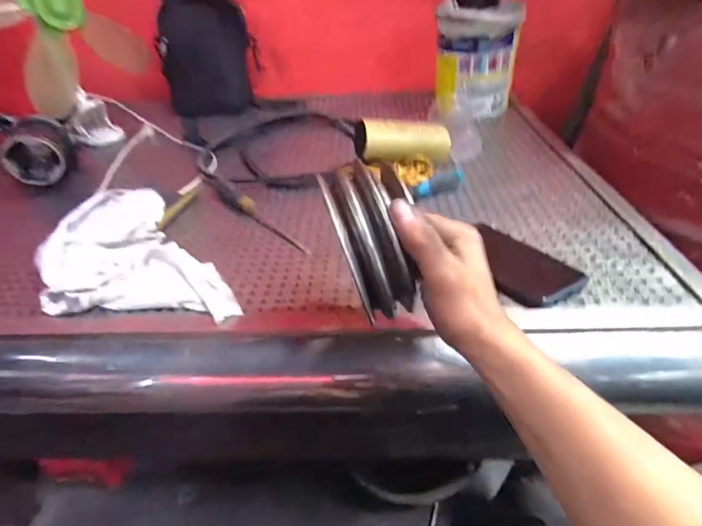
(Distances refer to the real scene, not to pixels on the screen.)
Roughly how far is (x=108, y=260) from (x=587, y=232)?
0.621 m

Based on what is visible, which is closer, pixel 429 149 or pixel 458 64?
pixel 429 149

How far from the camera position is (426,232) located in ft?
0.821

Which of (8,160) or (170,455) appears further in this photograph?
(170,455)

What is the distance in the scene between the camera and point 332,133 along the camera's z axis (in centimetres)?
83.1

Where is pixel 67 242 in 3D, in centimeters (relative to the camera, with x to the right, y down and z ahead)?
(-35.2, -2.6, 48.2)

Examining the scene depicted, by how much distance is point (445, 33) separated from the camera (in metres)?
0.782

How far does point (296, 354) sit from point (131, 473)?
0.727 meters

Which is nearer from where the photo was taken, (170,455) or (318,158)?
(318,158)

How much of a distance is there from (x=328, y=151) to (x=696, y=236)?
0.635m

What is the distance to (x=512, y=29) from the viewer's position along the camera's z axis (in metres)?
0.757

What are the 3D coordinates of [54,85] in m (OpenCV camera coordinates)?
(-0.593, -0.354, 0.773)

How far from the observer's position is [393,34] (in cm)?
88.6

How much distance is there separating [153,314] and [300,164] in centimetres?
41.5

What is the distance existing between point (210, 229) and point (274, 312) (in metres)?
0.236

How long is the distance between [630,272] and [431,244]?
1.084 ft

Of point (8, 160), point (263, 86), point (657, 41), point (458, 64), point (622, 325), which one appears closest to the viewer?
point (622, 325)

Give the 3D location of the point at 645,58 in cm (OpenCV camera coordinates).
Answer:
(44.4, -30.8, 58.3)

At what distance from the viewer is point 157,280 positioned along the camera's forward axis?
0.443 m

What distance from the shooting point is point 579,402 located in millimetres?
259

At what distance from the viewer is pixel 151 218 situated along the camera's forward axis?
54.3 centimetres

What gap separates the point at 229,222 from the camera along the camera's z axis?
60.3cm

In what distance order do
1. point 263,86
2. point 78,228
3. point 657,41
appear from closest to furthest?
point 78,228 → point 657,41 → point 263,86
